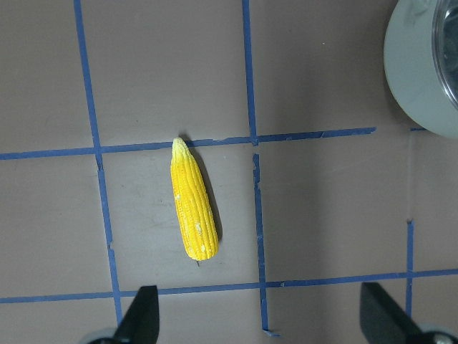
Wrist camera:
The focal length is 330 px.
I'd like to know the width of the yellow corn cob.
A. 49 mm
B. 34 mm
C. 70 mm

A

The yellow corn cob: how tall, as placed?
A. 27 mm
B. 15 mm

A

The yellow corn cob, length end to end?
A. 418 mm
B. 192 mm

B

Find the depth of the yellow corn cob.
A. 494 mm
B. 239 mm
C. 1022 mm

A

